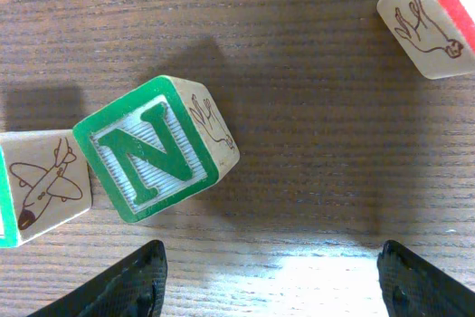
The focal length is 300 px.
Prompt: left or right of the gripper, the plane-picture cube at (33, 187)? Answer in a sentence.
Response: Measured against the claw, the plane-picture cube at (33, 187) lies left.

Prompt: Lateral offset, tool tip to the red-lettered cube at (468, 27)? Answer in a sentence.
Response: Measured sideways from the fingers, the position of the red-lettered cube at (468, 27) is 4.4 cm right.

